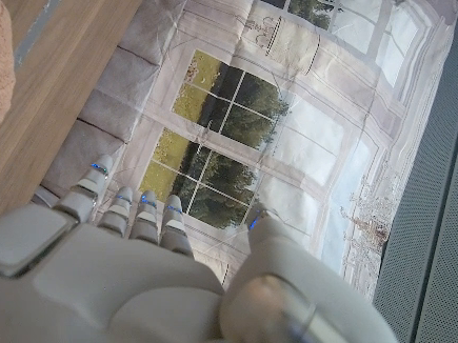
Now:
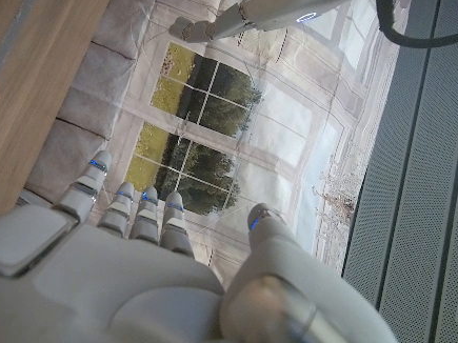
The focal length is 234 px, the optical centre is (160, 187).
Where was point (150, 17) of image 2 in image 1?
[177, 25]
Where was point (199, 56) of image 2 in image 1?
[225, 64]
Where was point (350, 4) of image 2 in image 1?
[389, 19]
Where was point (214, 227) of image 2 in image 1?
[231, 243]
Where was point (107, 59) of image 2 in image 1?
[132, 64]
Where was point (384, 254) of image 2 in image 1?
[419, 291]
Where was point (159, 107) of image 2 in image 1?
[180, 114]
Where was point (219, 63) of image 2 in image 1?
[245, 73]
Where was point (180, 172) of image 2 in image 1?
[198, 181]
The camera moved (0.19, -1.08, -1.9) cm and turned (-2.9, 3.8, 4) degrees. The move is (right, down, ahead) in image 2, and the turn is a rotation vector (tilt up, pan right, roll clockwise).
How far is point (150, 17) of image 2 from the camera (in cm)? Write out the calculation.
In image 1: (177, 25)
Lens distortion: small, but non-square pixels can throw off triangulation
Depth by eye ≈ 56.5 cm
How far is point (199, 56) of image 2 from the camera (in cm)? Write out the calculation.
In image 1: (225, 64)
Lens distortion: small, but non-square pixels can throw off triangulation
Depth by eye ≈ 57.1 cm
